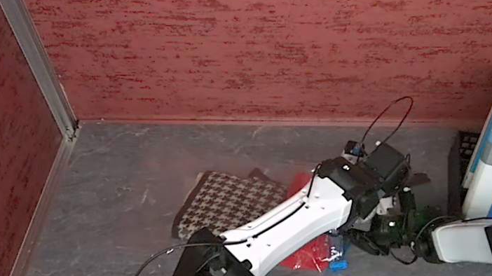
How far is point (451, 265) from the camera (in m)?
0.997
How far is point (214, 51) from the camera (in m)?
1.095
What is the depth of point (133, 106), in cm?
123.2
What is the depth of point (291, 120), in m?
1.261
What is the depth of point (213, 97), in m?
1.206
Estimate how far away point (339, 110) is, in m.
1.239
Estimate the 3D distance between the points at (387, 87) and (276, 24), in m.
0.303
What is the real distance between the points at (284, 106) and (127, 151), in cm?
38.3
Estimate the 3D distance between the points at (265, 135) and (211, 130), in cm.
13.3
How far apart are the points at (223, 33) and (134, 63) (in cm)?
22.2
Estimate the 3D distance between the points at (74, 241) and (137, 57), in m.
0.415
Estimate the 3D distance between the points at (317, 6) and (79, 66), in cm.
54.8
